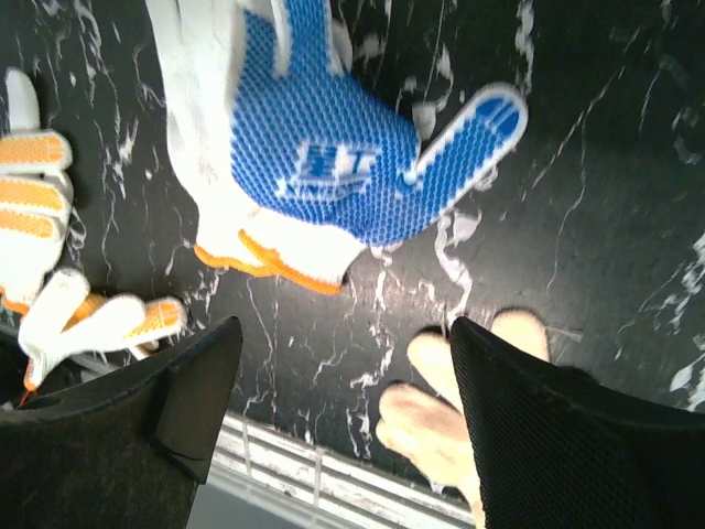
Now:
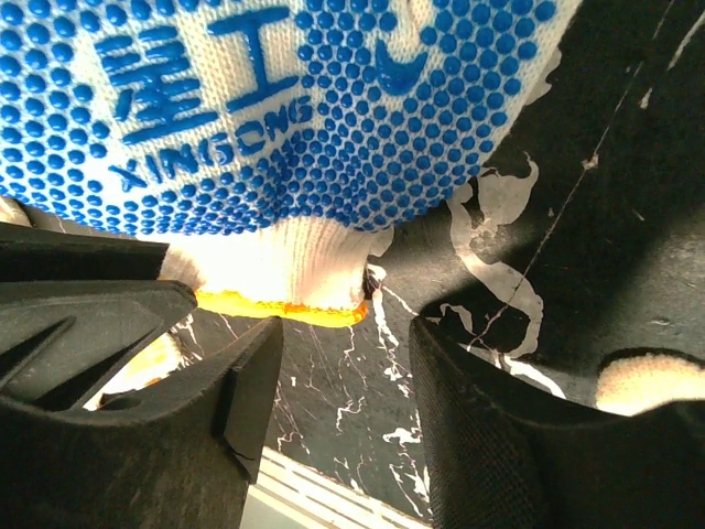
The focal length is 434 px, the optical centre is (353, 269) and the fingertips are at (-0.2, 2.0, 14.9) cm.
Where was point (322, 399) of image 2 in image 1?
[310, 356]
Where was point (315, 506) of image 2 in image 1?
[256, 471]
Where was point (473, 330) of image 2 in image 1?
[433, 297]
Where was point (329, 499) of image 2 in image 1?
[273, 462]
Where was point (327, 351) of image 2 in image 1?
[331, 315]
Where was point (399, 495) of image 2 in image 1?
[345, 437]
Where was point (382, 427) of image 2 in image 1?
[352, 374]
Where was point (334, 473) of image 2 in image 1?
[292, 428]
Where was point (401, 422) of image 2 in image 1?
[368, 369]
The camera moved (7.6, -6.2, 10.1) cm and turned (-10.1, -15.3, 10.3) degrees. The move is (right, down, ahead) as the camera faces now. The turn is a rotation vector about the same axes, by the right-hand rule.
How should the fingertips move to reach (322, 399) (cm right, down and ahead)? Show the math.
In image 1: (310, 356)
Lens distortion: small
Corrected for the turn = (310, 356) rotated by (10.1, 15.3, -10.3) degrees = (435, 275)
Disparity in y = 275 - 399 = -124 px
Pixels from centre = 275 - 269 = 6 px
Depth = (focal length · move down - pixels from centre · move ahead) / disparity = (434 · (-6.2) - 6 · 10.1) / (-124) = (-2690.8 - 60.6) / (-124) = -2751.4 / (-124) = 22.2 cm
Right of the camera = (x - centre x) · depth / focal length = (322 - 353) · 22.2 / 434 = -1.6 cm
Down from the camera = (y - centre y) · depth / focal length = (399 - 269) · 22.2 / 434 = 6.6 cm
Offset = (right, down, depth) - fingertips = (-1.6, 6.6, 22.2) - (-0.2, 2.0, 14.9) = (-1.4, 4.6, 7.3) cm
Would the fingertips close on that exact spot? no
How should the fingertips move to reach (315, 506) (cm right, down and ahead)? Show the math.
In image 1: (256, 471)
Lens distortion: small
Corrected for the turn = (256, 471) rotated by (10.1, 15.3, -10.3) degrees = (404, 385)
Disparity in y = 385 - 506 = -121 px
Pixels from centre = 385 - 269 = 116 px
Depth = (focal length · move down - pixels from centre · move ahead) / disparity = (434 · (-6.2) - 116 · 10.1) / (-121) = (-2690.8 - 1171.6) / (-121) = -3862.4 / (-121) = 31.9 cm
Right of the camera ≈ -2.8 cm
Down from the camera ≈ 17.6 cm
Offset = (right, down, depth) - fingertips = (-2.8, 17.6, 31.9) - (-0.2, 2.0, 14.9) = (-2.6, 15.6, 17.0) cm
Would the fingertips close on that exact spot? no
